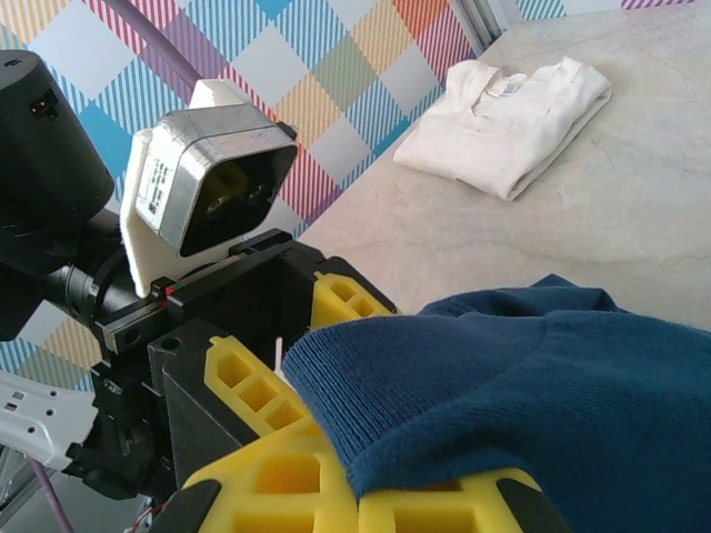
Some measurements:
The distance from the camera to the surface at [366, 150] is 30.5 inches.
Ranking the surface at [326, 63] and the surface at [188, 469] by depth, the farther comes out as the surface at [326, 63].
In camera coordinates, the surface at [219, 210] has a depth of 5.7 inches.
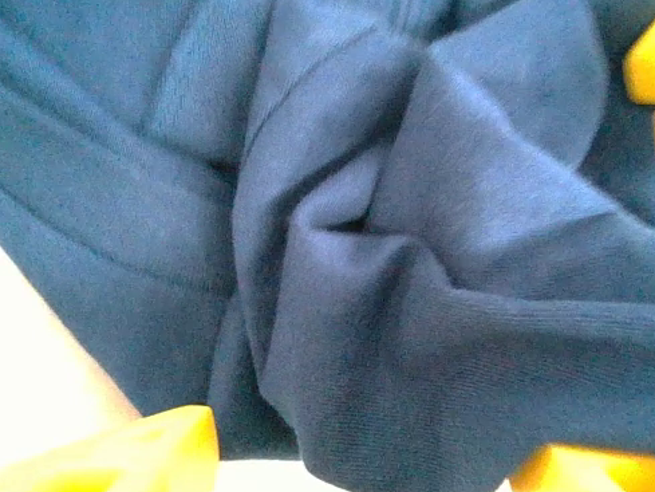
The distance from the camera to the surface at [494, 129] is 4.0 inches.
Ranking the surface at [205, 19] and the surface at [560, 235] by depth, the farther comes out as the surface at [205, 19].
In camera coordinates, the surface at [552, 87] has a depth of 5.1 inches.
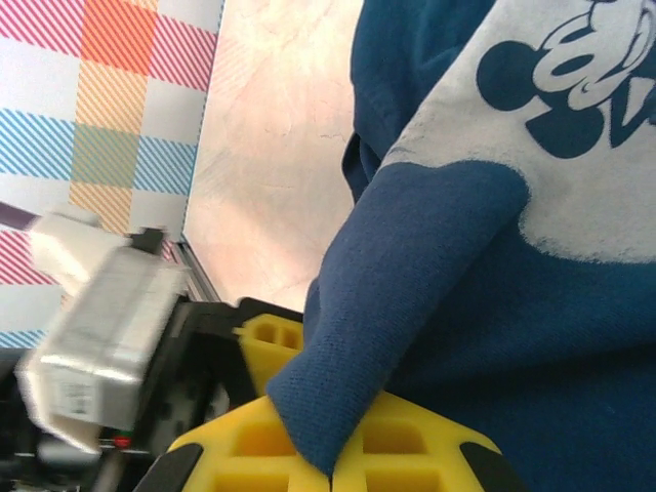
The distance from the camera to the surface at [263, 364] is 7.2 inches.
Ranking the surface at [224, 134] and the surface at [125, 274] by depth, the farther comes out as the surface at [224, 134].
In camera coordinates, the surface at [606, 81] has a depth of 5.1 inches.
